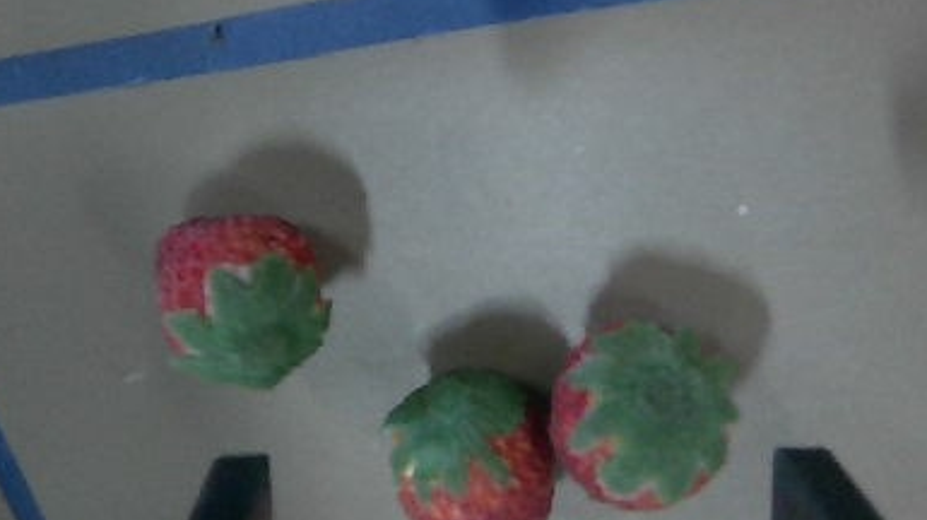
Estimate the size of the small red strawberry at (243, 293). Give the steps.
Physical size ≈ 3.1 cm
Opposite edges: (243, 217), (243, 383)
Size in pixels = 383 − 217 = 166 px
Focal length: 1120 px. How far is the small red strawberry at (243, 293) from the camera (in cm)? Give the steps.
Depth = focal length × physical size / size in pixels = 1120 × 3.1 / 166 = 20.9 cm
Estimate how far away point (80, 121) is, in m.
0.22
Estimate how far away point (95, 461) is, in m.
0.26
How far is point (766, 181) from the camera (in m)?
0.18
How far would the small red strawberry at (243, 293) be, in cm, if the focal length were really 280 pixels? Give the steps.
Depth = focal length × physical size / size in pixels = 280 × 3.1 / 166 = 5.2 cm
